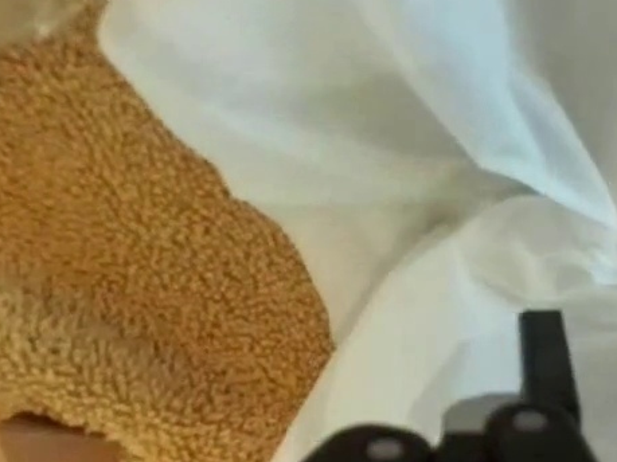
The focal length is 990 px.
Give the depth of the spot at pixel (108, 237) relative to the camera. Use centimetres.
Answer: 20.8 cm.
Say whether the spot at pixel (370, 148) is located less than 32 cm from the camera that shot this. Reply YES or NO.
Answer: YES.
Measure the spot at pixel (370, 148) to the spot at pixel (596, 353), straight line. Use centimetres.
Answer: 6.5 cm.
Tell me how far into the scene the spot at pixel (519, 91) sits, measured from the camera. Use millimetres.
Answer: 165 mm.
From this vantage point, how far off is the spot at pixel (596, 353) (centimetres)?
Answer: 19.2 cm.
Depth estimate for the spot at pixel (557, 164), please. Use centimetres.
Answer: 17.2 cm.
